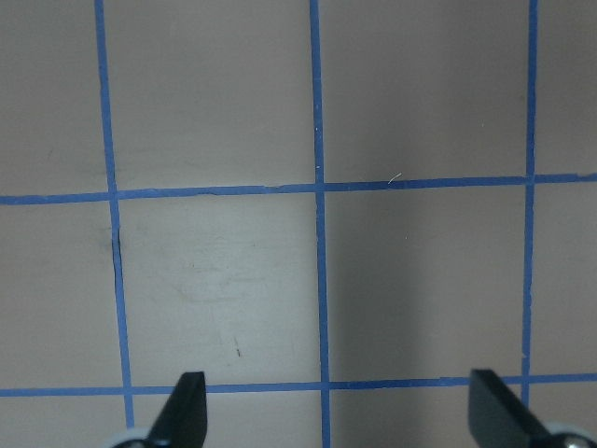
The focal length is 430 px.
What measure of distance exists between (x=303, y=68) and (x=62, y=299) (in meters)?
0.393

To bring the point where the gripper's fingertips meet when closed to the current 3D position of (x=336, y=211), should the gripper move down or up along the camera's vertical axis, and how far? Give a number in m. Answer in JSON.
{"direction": "up", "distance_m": 0.072}

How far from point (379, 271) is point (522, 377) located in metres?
0.217

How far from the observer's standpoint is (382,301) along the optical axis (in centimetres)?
51.0

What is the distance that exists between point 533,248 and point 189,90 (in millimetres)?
435

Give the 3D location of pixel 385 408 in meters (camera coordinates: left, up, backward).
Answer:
(-0.101, -0.225, -0.523)

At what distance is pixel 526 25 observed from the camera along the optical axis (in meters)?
0.477

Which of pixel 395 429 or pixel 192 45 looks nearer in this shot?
pixel 192 45

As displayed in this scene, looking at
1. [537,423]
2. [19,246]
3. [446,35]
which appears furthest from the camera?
[19,246]

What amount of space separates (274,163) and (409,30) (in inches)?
8.31

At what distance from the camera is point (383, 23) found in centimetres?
47.9

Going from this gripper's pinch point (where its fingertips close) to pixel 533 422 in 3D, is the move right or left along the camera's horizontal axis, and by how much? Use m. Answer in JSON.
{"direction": "right", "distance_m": 0.048}

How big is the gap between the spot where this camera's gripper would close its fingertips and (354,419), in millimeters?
411

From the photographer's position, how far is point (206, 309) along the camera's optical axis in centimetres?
51.5

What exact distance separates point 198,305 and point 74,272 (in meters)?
0.153

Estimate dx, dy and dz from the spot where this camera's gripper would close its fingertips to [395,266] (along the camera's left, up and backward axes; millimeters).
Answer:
(-98, 8, -345)

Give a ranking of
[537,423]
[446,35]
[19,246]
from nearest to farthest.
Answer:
[537,423]
[446,35]
[19,246]

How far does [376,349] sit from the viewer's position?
0.516 metres

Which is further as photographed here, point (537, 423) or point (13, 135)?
point (13, 135)

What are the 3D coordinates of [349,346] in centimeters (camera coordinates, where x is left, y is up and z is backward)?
(-5.6, -14.8, -51.6)

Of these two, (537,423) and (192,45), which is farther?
(192,45)

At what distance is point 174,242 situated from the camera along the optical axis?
19.96 inches

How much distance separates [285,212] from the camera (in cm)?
50.2

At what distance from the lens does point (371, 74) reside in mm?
485

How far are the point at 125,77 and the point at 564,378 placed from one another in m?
0.625

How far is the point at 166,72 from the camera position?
488mm

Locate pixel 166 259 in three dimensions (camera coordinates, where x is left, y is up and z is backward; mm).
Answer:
(161, -43, -509)
